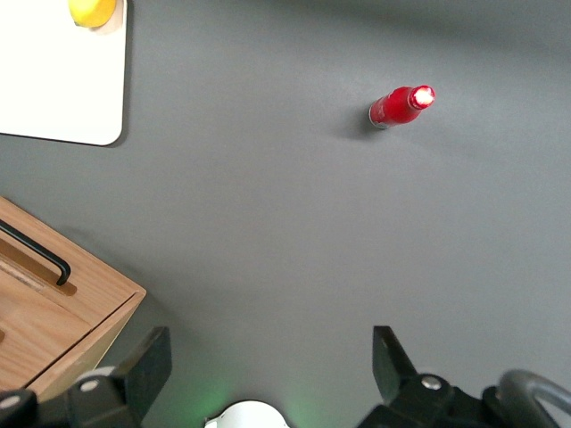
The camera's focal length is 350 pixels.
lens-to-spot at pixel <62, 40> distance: 556 millimeters
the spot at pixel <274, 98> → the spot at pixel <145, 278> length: 392 millimeters
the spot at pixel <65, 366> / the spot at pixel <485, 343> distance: 694 millimeters
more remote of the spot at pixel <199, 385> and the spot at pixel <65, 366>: The spot at pixel <199, 385>
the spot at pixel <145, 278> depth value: 619 millimeters
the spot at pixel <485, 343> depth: 657 millimeters
